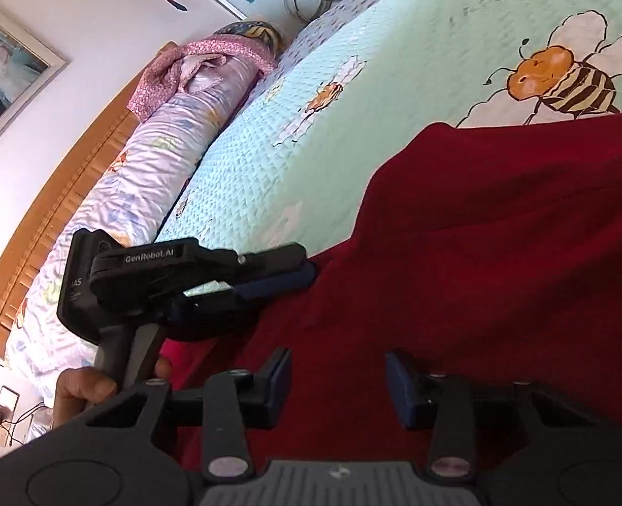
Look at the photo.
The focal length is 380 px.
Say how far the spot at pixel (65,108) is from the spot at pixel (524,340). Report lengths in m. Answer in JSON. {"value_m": 1.96}
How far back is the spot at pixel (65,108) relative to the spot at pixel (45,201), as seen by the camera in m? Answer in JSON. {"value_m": 0.20}
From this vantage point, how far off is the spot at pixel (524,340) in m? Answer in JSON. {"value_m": 0.10}
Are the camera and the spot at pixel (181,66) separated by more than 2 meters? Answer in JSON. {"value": false}
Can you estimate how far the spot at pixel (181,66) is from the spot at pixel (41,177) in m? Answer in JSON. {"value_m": 0.79}
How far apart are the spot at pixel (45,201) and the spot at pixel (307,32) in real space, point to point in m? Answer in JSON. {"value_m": 1.21}
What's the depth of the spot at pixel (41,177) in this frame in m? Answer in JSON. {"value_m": 1.32}
